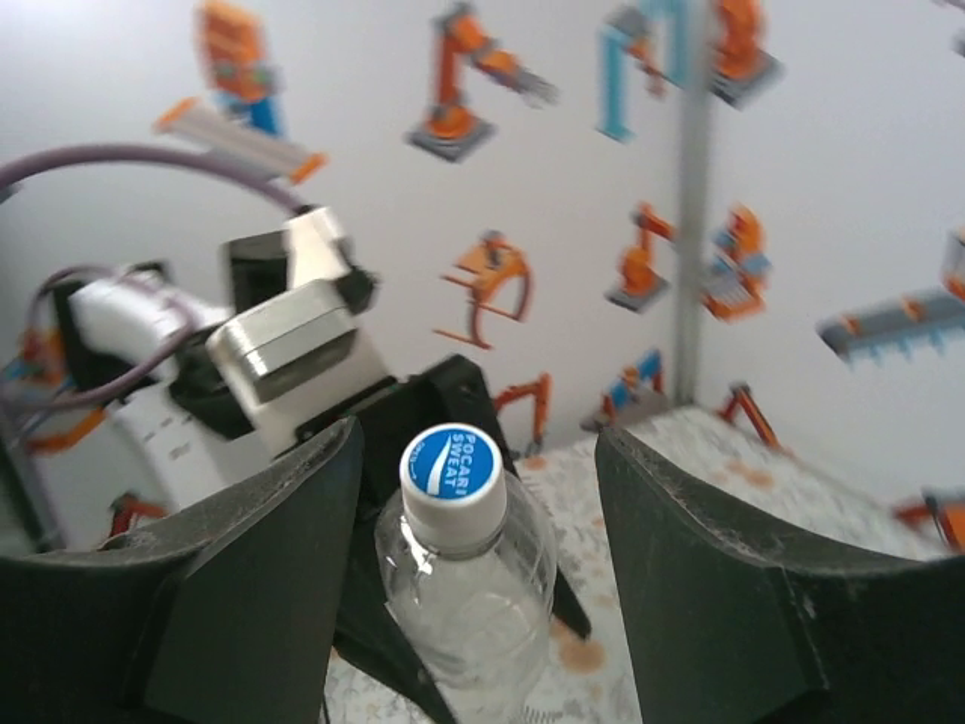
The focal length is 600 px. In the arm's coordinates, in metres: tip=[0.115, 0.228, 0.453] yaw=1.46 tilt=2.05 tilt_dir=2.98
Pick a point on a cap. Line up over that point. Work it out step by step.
Cap: at (453, 465)
Where the gripper would land: (486, 507)
Gap right in the picture: about -0.008 m
Gap up in the picture: about 0.012 m
Picture right, in the arm's axes = (cos(yaw), sin(yaw)) = (cos(1.46), sin(1.46)) = (0.111, 0.994)
Picture up, in the arm's axes = (-sin(yaw), cos(yaw)) = (-0.994, 0.111)
Move = gap right * picture right + gap up * picture up = -0.008 * (0.111, 0.994) + 0.012 * (-0.994, 0.111) = (-0.013, -0.007) m
New position = tip + move = (0.115, 0.228) + (-0.013, -0.007) = (0.102, 0.221) m
Distance to move = sqrt((-0.013)^2 + (-0.007)^2) = 0.015 m
Lined up already (within 0.02 m)? 0.015 < 0.02, so yes
